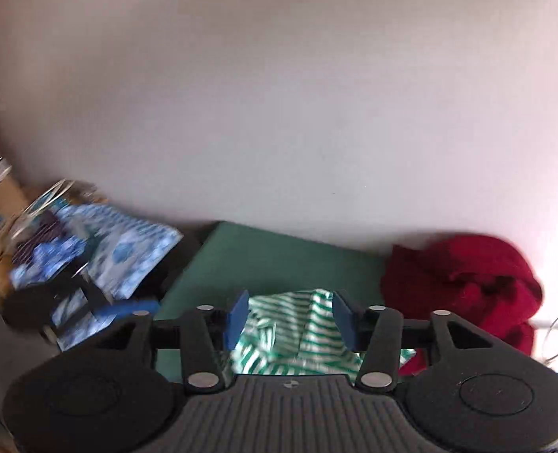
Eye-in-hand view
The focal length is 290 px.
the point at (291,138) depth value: 49 centimetres
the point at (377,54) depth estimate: 34 centimetres
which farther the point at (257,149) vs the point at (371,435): the point at (257,149)
